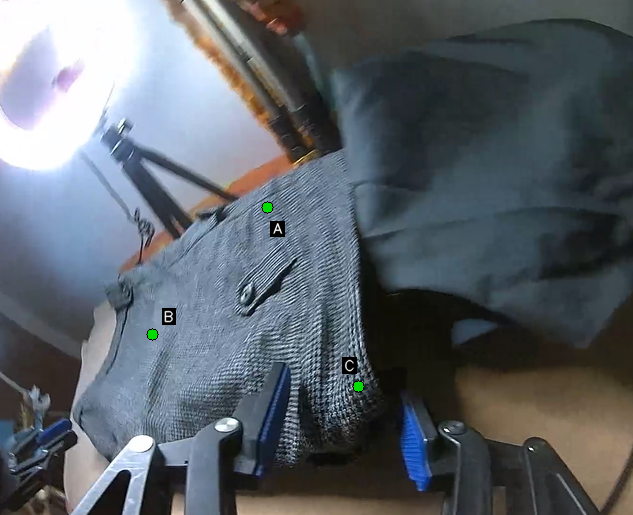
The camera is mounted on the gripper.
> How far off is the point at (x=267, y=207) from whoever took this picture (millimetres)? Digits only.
228
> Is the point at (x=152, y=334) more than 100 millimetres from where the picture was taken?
Yes.
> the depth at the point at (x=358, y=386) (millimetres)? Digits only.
88
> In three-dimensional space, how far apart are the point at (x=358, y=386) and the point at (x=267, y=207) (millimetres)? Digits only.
170
